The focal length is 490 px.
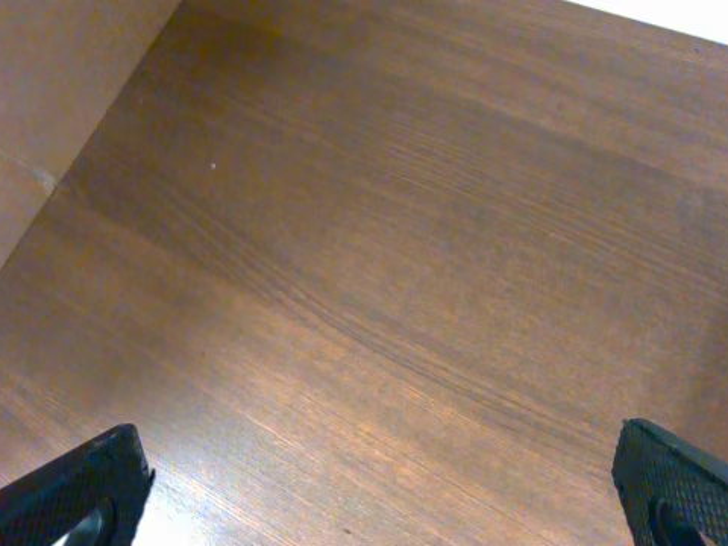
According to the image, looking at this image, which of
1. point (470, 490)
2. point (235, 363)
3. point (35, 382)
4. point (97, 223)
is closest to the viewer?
point (470, 490)

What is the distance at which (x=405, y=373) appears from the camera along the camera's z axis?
1.451ft

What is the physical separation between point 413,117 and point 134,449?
0.474m

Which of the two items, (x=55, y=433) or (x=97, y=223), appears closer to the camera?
(x=55, y=433)

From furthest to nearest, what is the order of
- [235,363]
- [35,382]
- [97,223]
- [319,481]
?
[97,223] > [35,382] > [235,363] > [319,481]

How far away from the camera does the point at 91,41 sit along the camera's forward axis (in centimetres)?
55.9

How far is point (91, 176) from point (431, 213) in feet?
1.312

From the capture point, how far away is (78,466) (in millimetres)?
77

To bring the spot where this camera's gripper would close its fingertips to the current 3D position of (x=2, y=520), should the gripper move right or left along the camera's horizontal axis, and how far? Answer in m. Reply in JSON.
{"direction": "left", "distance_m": 0.049}

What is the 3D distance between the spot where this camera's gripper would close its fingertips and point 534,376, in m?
0.357

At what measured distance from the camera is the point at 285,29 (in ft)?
1.923

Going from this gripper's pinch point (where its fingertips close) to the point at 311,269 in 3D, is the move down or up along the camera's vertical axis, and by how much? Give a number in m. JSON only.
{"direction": "up", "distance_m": 0.038}

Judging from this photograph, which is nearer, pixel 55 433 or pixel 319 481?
pixel 319 481

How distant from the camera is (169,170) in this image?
563 millimetres

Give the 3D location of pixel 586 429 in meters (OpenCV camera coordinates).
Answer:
(0.184, 0.130, 0.397)

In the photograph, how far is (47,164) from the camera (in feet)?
1.881

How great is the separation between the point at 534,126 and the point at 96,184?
0.490 m

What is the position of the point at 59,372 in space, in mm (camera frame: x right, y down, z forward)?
(-314, 103, 521)

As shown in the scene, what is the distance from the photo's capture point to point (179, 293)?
1.693ft

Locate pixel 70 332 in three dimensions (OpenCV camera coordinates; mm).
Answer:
(-309, 63, 531)

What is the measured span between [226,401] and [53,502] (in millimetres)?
419

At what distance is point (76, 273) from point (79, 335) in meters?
0.071

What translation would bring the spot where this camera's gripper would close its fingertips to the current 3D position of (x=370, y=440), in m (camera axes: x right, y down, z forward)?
(0.003, 0.113, 0.338)

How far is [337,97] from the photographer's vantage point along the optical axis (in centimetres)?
54.2

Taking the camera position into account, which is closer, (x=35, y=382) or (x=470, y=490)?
(x=470, y=490)

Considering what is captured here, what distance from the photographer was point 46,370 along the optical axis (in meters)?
0.525

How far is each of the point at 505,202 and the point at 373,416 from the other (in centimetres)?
23.5
